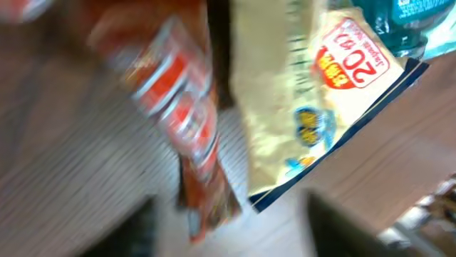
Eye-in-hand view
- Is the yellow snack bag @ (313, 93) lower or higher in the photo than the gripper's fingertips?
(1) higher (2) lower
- (1)
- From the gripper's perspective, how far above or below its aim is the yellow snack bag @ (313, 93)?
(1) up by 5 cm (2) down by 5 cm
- (1)
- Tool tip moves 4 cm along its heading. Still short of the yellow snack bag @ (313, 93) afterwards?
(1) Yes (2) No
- (2)
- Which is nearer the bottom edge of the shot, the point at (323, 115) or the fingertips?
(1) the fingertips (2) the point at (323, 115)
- (1)
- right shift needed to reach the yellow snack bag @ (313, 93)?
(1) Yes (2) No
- (1)
